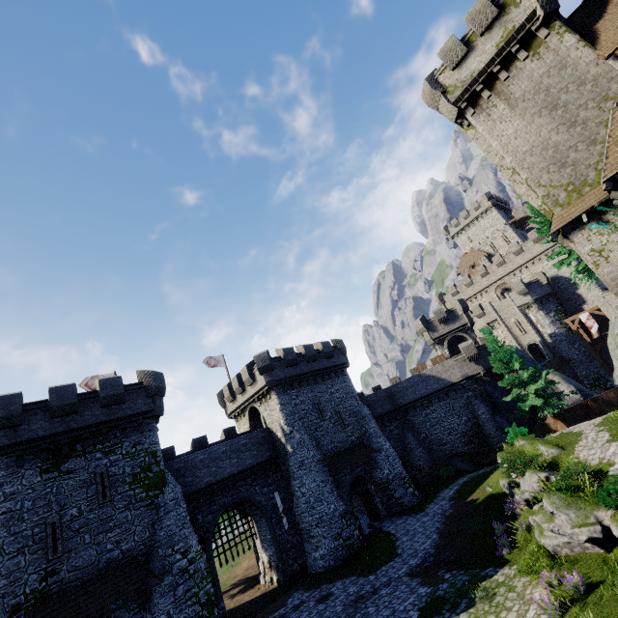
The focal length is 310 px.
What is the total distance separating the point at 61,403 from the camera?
18625 mm

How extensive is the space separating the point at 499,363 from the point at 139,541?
31882mm

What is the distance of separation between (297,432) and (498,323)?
1535 inches

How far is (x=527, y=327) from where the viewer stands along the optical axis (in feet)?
152

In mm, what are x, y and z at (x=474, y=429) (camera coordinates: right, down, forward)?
(18021, 13082, 33625)

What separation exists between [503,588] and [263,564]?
20.9m

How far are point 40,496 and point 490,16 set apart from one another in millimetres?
38512

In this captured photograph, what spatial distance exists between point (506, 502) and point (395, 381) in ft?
71.4

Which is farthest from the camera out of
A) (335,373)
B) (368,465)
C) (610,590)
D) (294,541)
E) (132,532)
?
(335,373)

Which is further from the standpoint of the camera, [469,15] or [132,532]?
[469,15]

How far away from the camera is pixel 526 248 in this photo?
4891 cm

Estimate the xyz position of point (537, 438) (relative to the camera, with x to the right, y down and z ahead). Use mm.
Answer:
(16028, 9116, 21688)

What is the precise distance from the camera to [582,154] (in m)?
17.0

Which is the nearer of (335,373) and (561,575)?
(561,575)

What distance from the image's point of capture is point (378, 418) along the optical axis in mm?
35344

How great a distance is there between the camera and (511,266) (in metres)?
50.6

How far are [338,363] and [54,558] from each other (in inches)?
986

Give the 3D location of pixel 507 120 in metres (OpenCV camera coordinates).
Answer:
(12.59, -11.98, 19.61)

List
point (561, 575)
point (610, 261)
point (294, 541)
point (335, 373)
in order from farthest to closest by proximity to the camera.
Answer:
point (335, 373)
point (294, 541)
point (610, 261)
point (561, 575)

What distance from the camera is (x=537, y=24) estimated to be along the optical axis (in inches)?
704

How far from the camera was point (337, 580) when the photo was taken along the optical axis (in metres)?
20.0

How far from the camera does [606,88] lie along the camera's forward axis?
16.2 m

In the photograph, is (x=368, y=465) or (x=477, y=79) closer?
(x=477, y=79)
